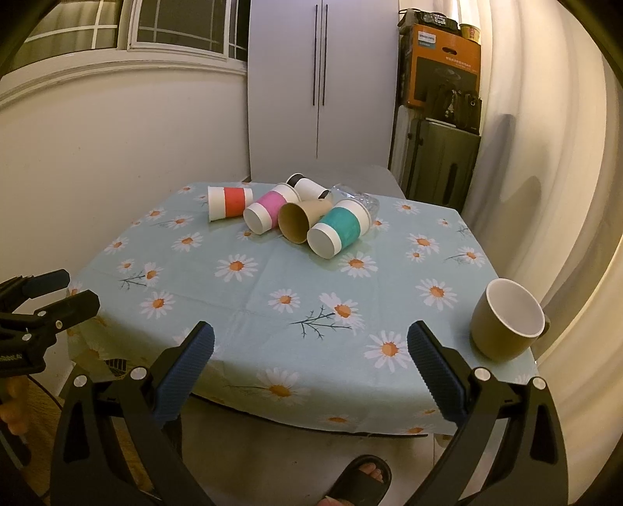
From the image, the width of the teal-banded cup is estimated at 2.3 inches.
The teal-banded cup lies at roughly 14.1 inches from the camera.
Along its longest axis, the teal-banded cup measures 4.4 inches.
